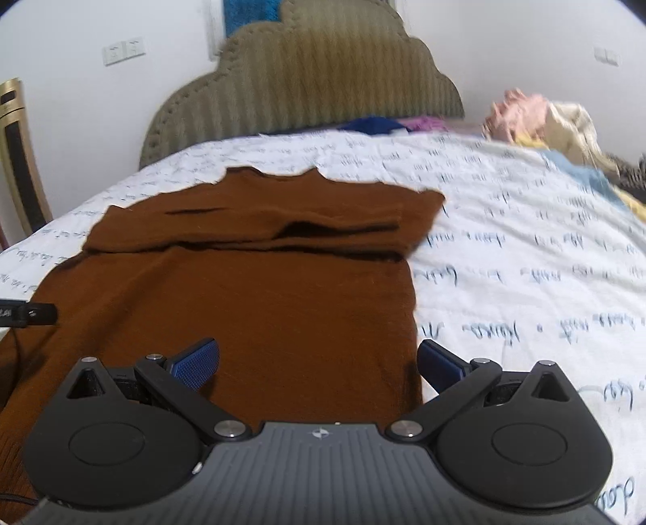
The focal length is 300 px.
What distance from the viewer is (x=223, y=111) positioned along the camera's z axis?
3.516 ft

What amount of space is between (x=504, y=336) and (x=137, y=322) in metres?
0.259

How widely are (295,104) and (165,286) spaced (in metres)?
1.269

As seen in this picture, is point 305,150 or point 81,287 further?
point 305,150

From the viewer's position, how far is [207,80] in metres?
0.980

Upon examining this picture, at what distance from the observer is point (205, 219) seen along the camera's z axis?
32.8 centimetres

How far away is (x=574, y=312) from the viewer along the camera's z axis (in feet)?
0.545

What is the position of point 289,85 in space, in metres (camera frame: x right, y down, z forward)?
(-0.137, -0.836, 1.171)

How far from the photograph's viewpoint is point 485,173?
0.454 metres

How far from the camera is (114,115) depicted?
0.861m

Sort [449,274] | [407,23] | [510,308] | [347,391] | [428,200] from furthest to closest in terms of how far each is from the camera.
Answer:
[407,23]
[428,200]
[449,274]
[510,308]
[347,391]

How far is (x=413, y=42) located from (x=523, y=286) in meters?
1.913

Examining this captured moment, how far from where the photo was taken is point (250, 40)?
3.216ft

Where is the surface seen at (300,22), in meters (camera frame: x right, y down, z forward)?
(-0.089, -1.147, 1.039)

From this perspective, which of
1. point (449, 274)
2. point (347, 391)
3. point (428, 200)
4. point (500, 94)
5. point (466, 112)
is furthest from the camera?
point (466, 112)

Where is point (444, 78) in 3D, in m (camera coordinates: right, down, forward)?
(0.880, -1.345, 1.665)

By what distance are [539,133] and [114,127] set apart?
59.97 inches

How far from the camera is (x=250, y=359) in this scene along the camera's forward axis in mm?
163

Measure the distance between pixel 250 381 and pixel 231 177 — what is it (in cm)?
38.3

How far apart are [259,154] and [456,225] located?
18.34 inches

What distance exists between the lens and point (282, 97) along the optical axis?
1186 millimetres

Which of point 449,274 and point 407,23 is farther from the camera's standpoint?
point 407,23
